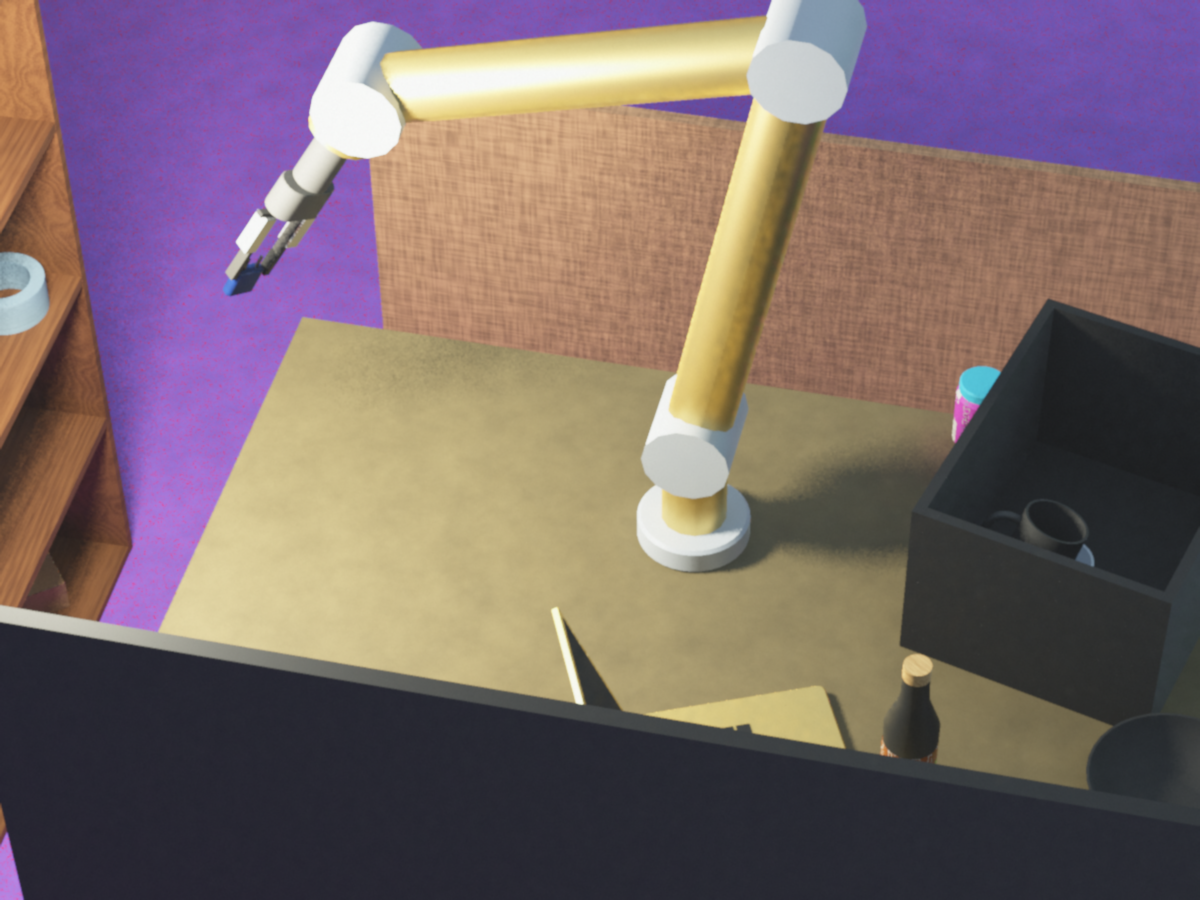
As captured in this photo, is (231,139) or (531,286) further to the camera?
(231,139)

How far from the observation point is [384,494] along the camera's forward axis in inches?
139.05

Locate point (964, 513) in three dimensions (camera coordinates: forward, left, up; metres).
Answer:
(3.366, -0.421, -0.073)

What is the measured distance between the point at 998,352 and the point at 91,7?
2.09 metres

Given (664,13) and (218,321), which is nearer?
(218,321)

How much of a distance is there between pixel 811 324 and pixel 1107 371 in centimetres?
66.4

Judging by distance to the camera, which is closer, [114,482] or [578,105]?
[578,105]

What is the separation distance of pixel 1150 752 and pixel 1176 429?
445 millimetres

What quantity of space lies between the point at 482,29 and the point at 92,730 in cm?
262.7

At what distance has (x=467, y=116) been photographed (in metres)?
3.14

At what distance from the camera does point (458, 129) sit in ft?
12.94

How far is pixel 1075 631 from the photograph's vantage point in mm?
3189

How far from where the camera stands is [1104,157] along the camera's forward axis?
16.329ft

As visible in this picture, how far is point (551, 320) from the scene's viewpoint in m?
4.15

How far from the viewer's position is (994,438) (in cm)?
337.8

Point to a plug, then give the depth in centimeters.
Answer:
[245,279], 335.8 centimeters

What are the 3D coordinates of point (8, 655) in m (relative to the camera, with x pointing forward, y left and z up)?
(2.809, 0.570, -0.198)

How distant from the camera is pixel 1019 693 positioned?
3.29 metres
